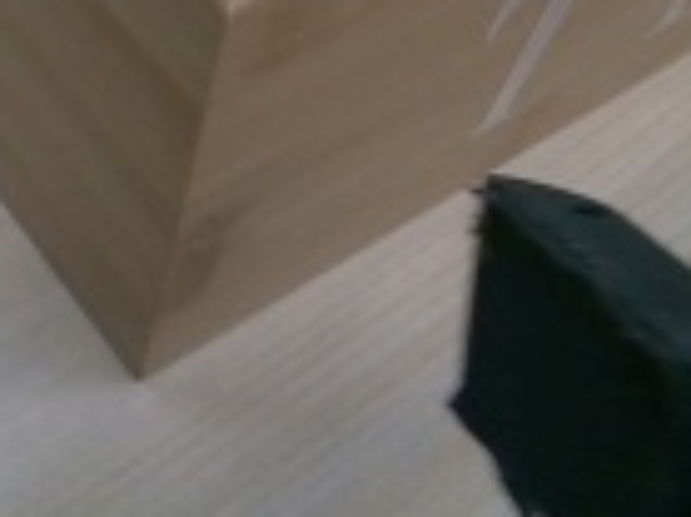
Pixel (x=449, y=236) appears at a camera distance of 183 mm.
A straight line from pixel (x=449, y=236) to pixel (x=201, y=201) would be 67 mm long.
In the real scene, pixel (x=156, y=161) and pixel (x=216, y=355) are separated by 46 mm, point to point.
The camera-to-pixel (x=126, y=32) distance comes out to 114 mm.
